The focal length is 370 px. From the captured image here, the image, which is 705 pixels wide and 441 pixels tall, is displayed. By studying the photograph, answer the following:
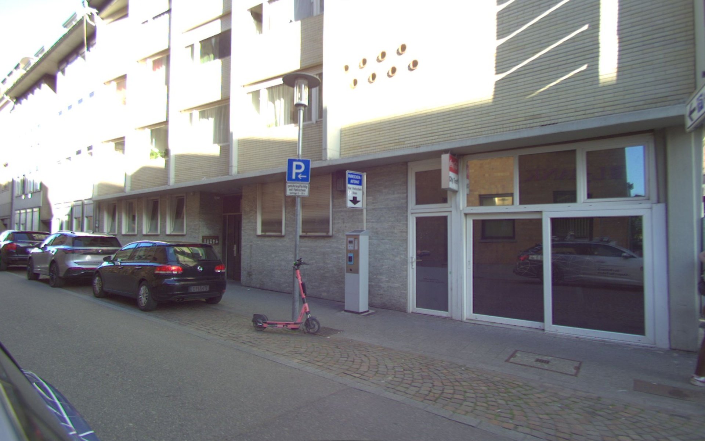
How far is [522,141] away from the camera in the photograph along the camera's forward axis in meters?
6.12

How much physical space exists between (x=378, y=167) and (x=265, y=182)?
3909mm

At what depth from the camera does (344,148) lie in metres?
8.46

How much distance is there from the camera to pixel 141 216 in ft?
50.3

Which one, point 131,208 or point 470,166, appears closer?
point 470,166

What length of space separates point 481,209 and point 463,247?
75 cm

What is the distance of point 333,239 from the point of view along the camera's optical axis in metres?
8.85

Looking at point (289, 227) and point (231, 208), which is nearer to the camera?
point (289, 227)

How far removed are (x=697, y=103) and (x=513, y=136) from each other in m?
2.14

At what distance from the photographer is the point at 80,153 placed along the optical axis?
19.4 meters

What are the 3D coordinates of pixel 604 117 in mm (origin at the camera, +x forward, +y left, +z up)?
(5146, -3622, 1395)

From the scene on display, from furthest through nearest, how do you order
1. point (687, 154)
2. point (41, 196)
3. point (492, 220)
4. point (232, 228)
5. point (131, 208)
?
point (41, 196)
point (131, 208)
point (232, 228)
point (492, 220)
point (687, 154)

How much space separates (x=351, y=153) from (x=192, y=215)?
7.59 m

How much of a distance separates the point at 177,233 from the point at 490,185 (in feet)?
38.3

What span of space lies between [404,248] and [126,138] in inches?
580

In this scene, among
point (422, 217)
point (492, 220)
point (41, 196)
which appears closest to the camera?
point (492, 220)

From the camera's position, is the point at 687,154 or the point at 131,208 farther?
the point at 131,208

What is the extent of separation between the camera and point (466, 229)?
6.83 metres

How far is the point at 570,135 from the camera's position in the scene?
5.78m

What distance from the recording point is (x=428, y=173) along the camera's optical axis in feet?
24.1

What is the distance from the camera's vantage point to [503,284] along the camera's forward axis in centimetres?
644

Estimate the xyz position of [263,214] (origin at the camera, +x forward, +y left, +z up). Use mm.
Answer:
(10919, 2484, 151)

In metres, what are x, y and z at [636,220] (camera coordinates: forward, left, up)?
(5.47, -4.32, -0.02)
